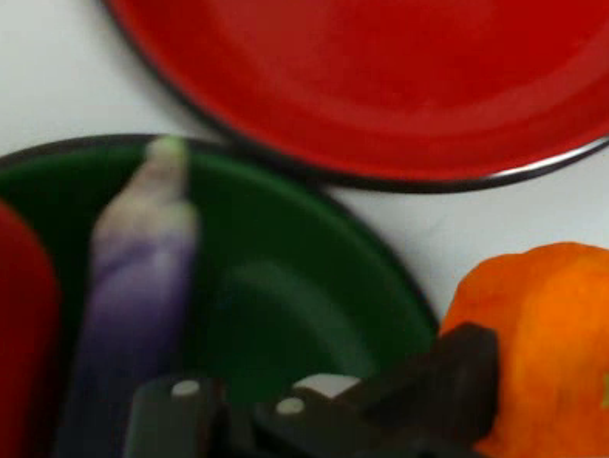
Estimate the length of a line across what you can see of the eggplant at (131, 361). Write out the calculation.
Real size ≈ 2.5 cm
Edge pixels: (77, 351), (168, 368)
Apparent size = √((168 - 77)² + (368 - 351)²) = 93 px
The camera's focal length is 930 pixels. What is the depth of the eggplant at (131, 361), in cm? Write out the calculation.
Distance from the camera = focal length × real size / apparent size = 930 × 2.5 / 93 = 25.0 cm
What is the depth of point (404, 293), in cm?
29.1
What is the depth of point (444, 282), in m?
0.308
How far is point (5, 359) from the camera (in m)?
0.231
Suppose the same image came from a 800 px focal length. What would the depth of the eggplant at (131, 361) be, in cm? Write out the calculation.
Distance from the camera = focal length × real size / apparent size = 800 × 2.5 / 93 = 21.5 cm
